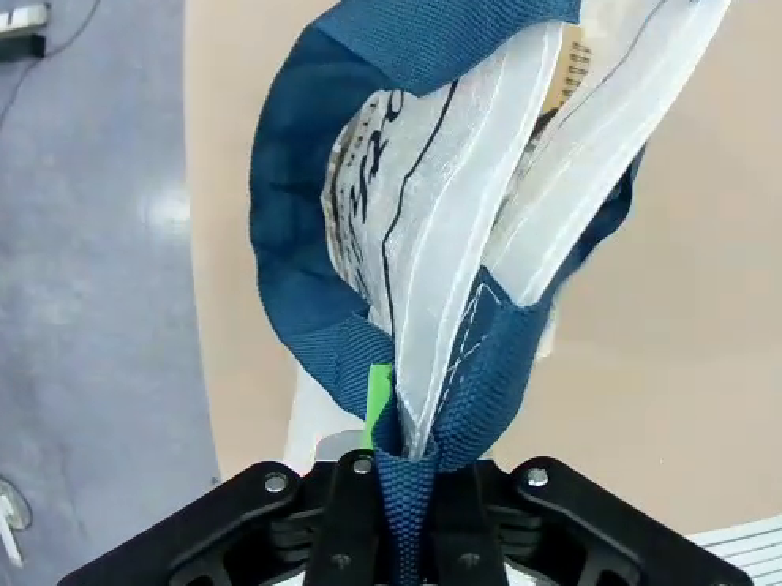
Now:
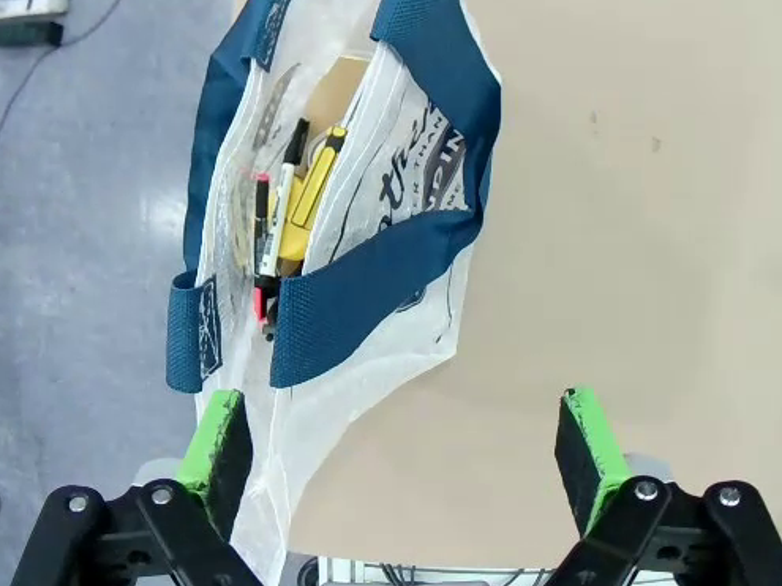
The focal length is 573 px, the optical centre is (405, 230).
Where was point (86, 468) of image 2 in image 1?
[112, 473]
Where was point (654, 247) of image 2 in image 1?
[640, 216]
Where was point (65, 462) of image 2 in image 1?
[91, 468]
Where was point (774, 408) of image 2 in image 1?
[780, 372]
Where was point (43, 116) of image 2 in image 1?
[34, 128]
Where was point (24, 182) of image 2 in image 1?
[22, 195]
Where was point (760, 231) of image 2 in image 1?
[752, 190]
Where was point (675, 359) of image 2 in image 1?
[670, 330]
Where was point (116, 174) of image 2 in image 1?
[111, 178]
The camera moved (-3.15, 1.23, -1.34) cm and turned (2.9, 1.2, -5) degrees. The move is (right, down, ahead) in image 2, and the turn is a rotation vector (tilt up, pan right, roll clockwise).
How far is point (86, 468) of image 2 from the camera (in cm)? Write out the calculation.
Match in image 1: (112, 473)
Lens distortion: too large to triangulate
Estimated depth ≈ 154.2 cm
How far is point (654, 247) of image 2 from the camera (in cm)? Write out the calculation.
Match in image 1: (640, 216)
Lens distortion: too large to triangulate
Estimated depth ≈ 46.0 cm
